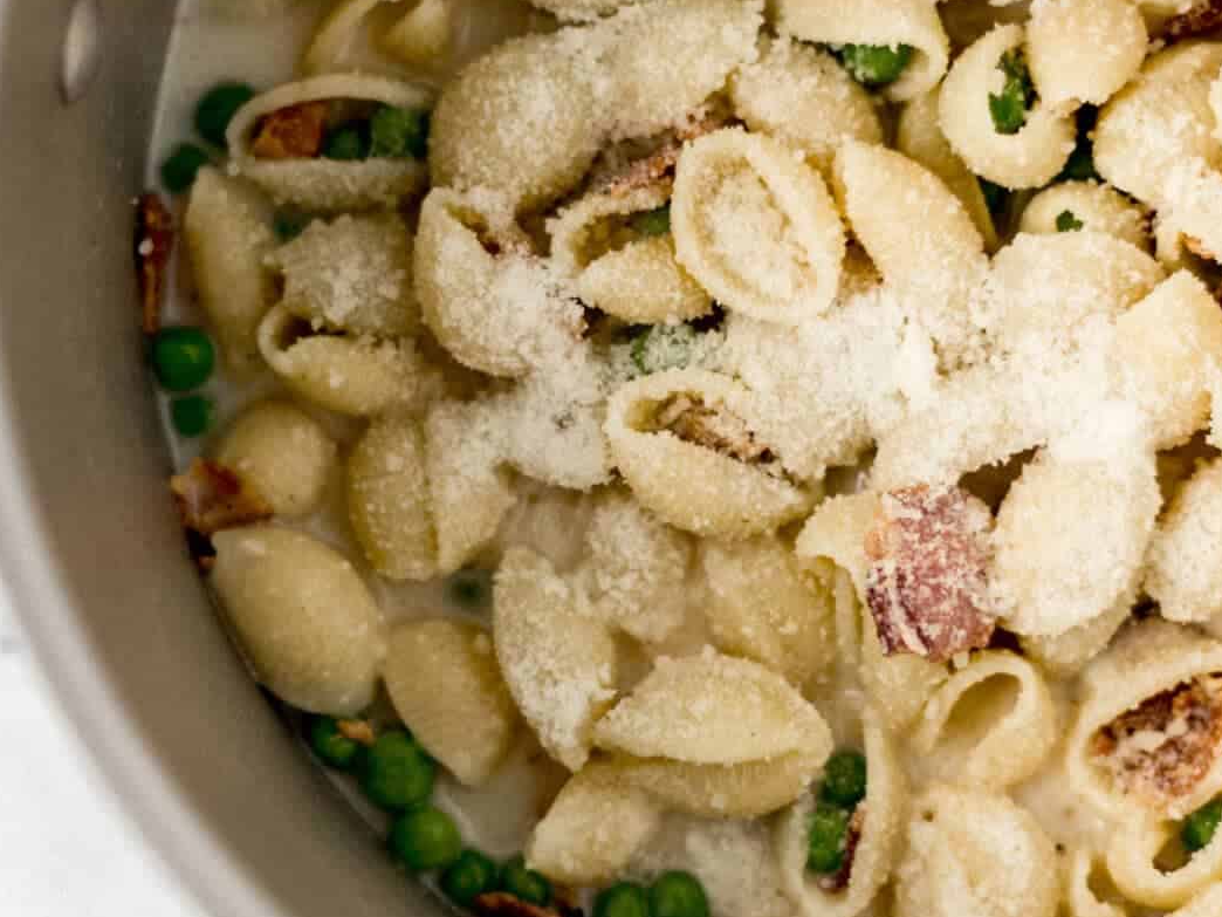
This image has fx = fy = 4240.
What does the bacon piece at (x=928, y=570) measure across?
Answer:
1.5 centimetres.
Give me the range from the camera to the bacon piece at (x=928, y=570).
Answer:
52.2 centimetres.
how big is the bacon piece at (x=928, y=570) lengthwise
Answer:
2.1 centimetres.
